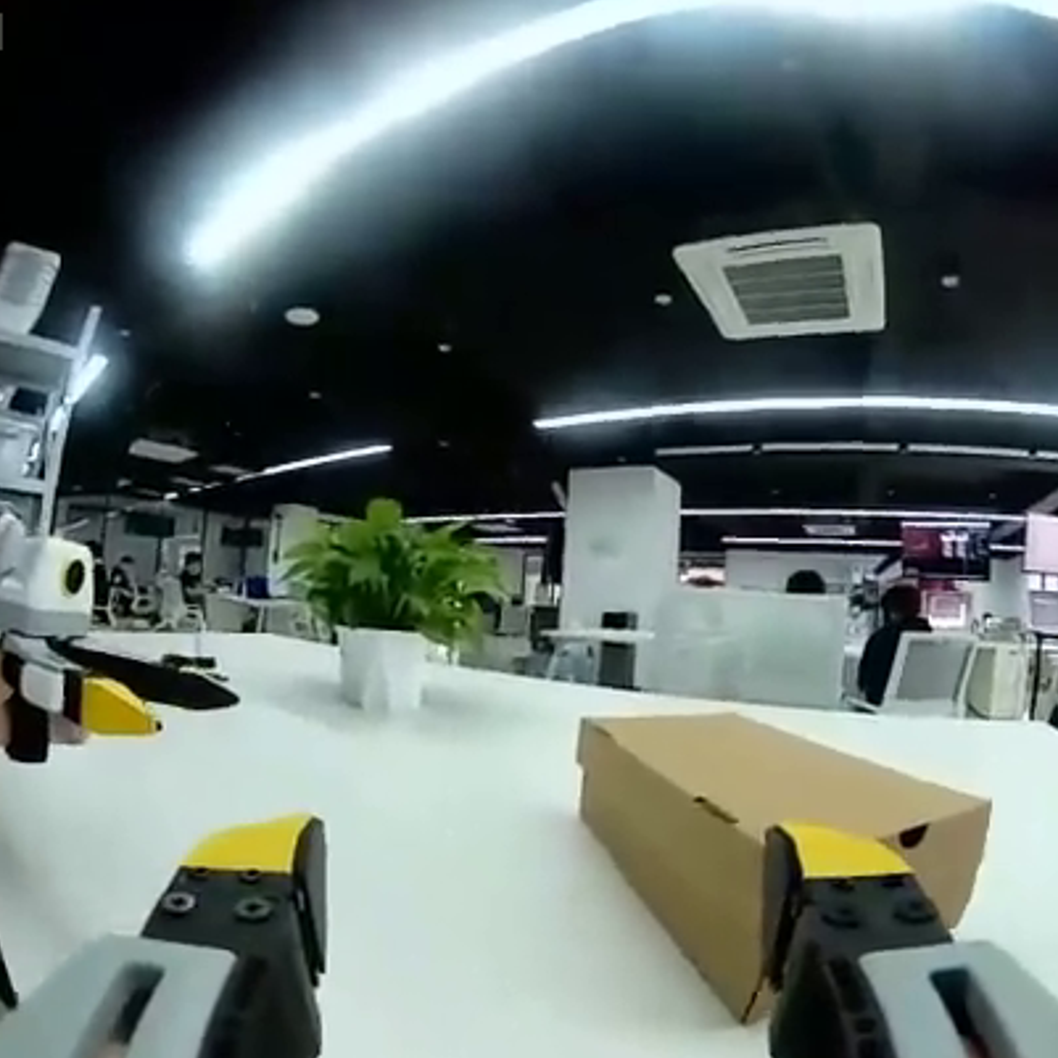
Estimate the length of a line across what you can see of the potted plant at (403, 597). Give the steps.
Physical span: about 26.9 cm
Opposite edges: (339, 636), (481, 550)
Apparent span = sqrt((481 - 339)^2 + (636 - 550)^2) = 166 px
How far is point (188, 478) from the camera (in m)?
5.196
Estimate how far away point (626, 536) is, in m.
5.121
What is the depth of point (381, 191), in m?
1.975
